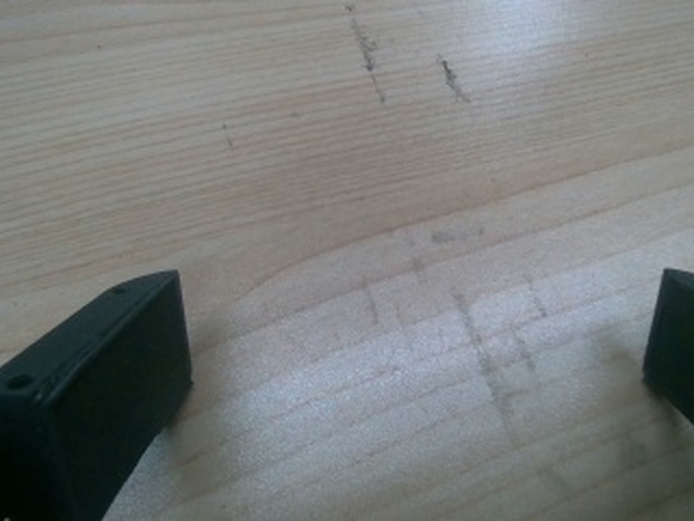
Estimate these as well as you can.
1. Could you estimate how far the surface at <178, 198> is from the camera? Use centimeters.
11.9 cm
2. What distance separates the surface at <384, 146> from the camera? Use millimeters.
123 mm
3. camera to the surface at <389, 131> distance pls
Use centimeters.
12.5 cm
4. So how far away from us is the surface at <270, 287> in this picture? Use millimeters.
107 mm
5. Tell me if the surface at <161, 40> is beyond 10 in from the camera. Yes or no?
No
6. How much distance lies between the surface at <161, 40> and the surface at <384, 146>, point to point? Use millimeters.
78 mm
